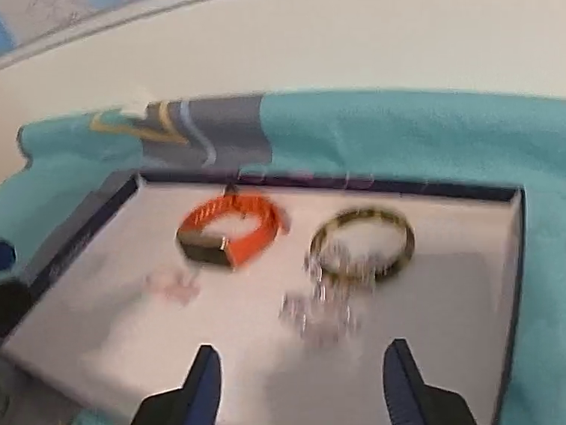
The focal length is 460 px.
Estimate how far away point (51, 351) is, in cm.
27.3
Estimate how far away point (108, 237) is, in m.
0.340
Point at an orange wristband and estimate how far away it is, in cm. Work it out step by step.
Pixel: (212, 249)
Edge pixels: (187, 257), (271, 201)
Apparent span = √((271 - 187)² + (257 - 201)²) = 101 px
Real span ≈ 6.6 cm
Distance from the camera = focal length × real span / apparent span = 460 × 6.6 / 101 = 30.1 cm
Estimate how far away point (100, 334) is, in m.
0.275
